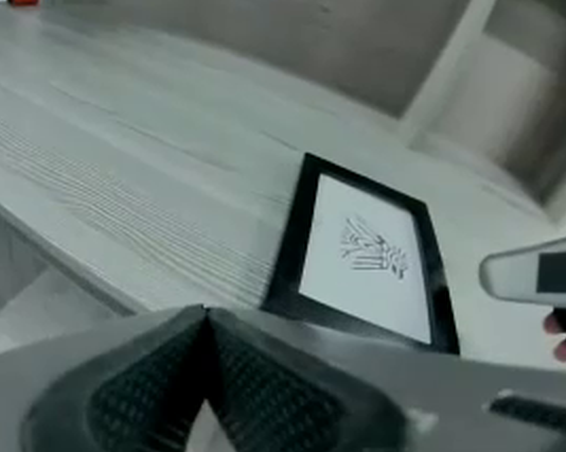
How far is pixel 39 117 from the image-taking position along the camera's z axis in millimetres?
184

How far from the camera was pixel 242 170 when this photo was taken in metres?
0.235

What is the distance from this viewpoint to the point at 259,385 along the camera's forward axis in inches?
3.53

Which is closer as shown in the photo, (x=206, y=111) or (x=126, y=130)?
(x=126, y=130)

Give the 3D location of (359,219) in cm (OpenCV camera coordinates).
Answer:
(5.3, -0.4, 23.1)

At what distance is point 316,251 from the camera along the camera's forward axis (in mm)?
192

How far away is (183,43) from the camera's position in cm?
40.0

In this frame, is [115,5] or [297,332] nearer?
[297,332]

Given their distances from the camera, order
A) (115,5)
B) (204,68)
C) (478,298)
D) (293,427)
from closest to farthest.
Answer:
(293,427)
(478,298)
(204,68)
(115,5)

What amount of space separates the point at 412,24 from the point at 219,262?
1.442 feet

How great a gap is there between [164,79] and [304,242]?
23.8 cm

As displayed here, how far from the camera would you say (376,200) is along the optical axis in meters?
0.257

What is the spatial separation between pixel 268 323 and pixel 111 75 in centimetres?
29.1

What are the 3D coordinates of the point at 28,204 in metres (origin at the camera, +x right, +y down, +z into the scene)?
(-0.136, -0.005, 0.139)

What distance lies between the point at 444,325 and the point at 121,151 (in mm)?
230

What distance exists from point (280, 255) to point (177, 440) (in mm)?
99

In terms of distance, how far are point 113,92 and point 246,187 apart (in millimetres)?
159

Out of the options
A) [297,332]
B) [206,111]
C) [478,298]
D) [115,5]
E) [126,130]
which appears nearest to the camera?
[297,332]

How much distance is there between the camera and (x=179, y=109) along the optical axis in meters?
0.265

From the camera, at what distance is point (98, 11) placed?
401mm

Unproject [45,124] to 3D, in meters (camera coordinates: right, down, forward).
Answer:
(-0.172, -0.069, 0.183)

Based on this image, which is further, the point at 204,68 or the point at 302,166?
the point at 204,68

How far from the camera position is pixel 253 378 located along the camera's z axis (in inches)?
3.63
